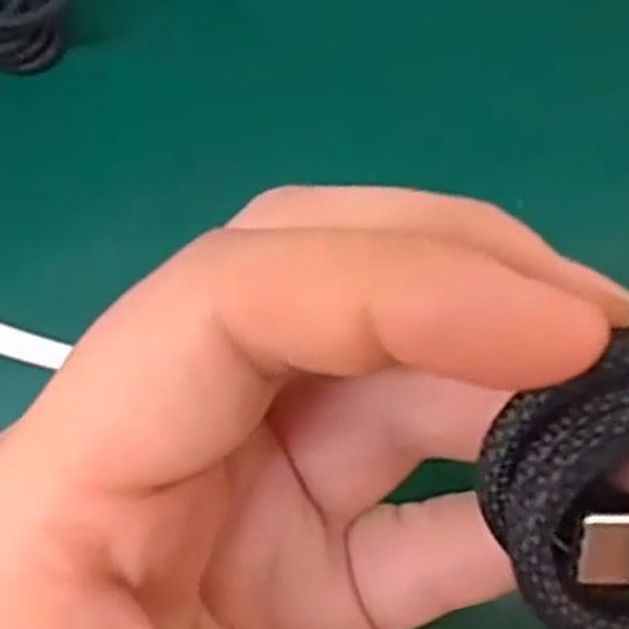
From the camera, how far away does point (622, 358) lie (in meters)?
0.090

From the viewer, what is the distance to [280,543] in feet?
0.394

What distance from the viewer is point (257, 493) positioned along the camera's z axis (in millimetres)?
118

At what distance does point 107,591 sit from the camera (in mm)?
95

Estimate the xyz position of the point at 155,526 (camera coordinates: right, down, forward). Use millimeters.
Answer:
(-17, 23, 97)

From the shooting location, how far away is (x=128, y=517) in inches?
3.69

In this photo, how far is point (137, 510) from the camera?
0.094m

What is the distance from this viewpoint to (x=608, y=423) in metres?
0.088

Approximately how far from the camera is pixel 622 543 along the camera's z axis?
0.295 ft

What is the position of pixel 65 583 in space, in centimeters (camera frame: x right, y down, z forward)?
(-2.5, 2.7, 9.2)

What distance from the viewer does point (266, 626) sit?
0.125 metres
